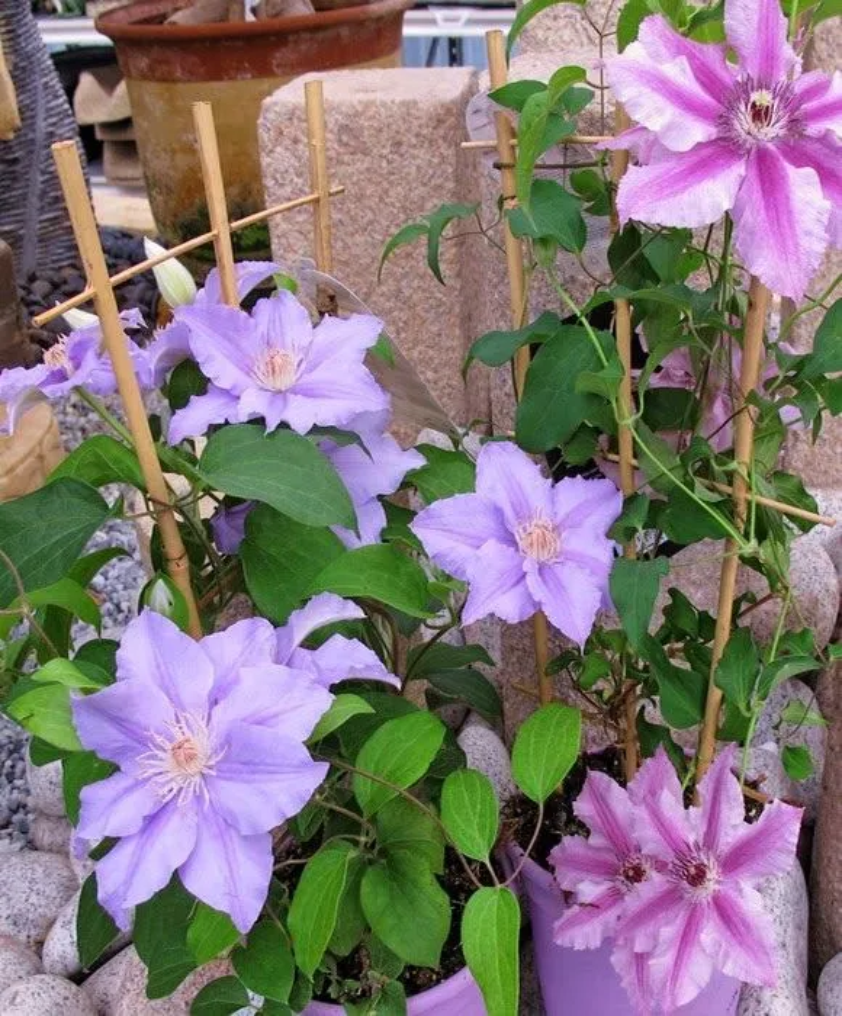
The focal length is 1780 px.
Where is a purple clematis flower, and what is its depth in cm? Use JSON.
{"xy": [198, 764], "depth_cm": 83.7}
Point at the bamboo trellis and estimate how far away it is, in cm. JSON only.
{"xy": [629, 402], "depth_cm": 92.7}
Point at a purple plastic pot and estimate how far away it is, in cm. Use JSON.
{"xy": [428, 1000], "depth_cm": 98.8}
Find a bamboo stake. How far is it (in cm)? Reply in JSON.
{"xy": [514, 298], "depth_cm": 102.6}
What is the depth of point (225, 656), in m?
0.864
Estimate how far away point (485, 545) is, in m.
0.898
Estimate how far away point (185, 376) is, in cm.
98.4
